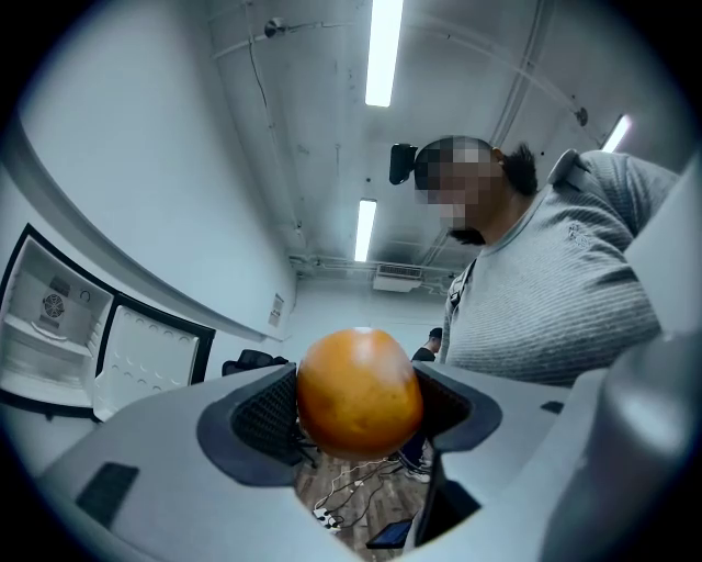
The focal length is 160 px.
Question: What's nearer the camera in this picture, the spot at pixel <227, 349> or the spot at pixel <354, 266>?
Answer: The spot at pixel <227, 349> is nearer.

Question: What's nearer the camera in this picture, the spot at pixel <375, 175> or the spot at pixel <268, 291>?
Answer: The spot at pixel <375, 175> is nearer.

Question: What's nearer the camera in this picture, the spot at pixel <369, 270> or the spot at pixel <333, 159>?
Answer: The spot at pixel <333, 159> is nearer.

